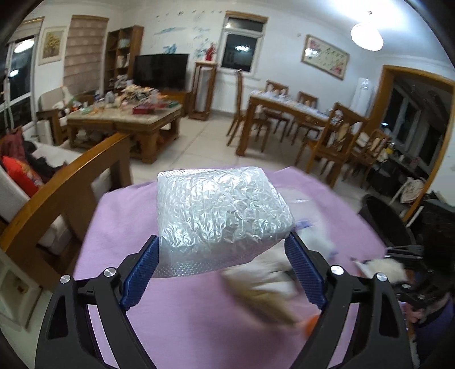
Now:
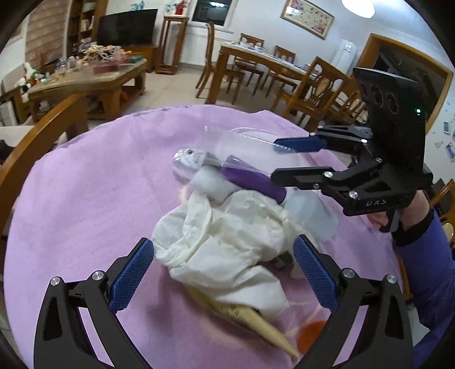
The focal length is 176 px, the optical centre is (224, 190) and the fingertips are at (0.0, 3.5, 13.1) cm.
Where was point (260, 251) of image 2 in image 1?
[281, 263]
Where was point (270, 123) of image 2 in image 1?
[293, 179]
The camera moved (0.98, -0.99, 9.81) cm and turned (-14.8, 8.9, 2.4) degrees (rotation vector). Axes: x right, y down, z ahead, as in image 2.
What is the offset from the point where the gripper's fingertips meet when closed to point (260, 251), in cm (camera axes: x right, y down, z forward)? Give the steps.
Same point in image 1: (281, 263)
Lens distortion: too large to triangulate
Depth: about 11.2 cm
Right of the camera: about 2.5 cm
Down from the camera: about 4.1 cm
From the fingertips = (right, down, depth) - fingertips = (2.5, 4.1, 11.2) - (0.0, 3.5, 13.1) = (2.5, 0.6, -1.9) cm
Would the fingertips close on that exact spot? maybe
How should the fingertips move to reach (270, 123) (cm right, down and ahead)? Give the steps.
Same point in image 1: (293, 179)
Lens distortion: small
Corrected for the turn = (293, 179) rotated by (14.8, -8.9, -2.4) degrees = (264, 131)
Disparity in y = 131 - 123 = 8 px, too small to triangulate
Depth: about 29.3 cm
Right of the camera: about 8.3 cm
Down from the camera: about -12.0 cm
From the fingertips = (right, down, depth) - fingertips = (8.3, -12.0, 29.3) - (0.0, 3.5, 13.1) = (8.3, -15.5, 16.2) cm
Would the fingertips close on that exact spot? no
